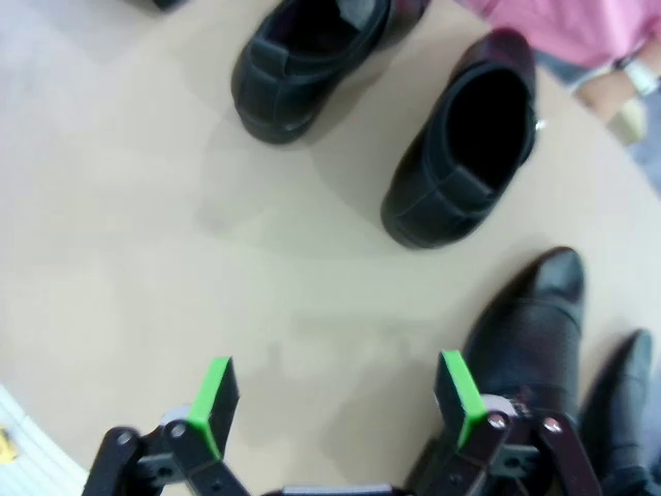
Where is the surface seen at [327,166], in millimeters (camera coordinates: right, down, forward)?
(-3, -70, 294)

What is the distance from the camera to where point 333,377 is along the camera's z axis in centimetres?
27.4

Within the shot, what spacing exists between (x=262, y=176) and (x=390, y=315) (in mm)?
148

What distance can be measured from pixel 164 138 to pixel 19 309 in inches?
7.79

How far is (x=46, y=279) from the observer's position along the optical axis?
248mm

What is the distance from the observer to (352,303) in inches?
11.16

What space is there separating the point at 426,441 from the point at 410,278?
13.7cm

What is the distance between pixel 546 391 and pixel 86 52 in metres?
0.50

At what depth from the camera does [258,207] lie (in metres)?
0.28

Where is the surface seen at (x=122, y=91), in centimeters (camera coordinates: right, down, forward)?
(-18.7, -14.6, 27.7)

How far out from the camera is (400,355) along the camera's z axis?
28.3 cm

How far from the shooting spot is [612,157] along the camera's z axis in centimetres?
34.9

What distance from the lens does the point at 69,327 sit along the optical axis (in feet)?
0.81

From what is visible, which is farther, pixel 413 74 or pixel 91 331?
pixel 413 74

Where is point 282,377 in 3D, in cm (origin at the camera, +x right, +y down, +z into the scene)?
(-3.7, 9.2, 26.9)

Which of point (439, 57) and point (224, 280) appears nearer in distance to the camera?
point (224, 280)

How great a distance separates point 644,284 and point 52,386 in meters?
0.62

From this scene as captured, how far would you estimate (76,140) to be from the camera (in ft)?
0.87

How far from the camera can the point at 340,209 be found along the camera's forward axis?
29.1 centimetres

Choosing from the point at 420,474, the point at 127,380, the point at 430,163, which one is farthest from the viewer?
the point at 420,474

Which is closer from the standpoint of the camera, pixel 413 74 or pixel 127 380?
pixel 127 380

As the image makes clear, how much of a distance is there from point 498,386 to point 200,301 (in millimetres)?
228

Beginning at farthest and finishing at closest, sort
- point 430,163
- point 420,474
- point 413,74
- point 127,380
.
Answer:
point 413,74, point 420,474, point 127,380, point 430,163
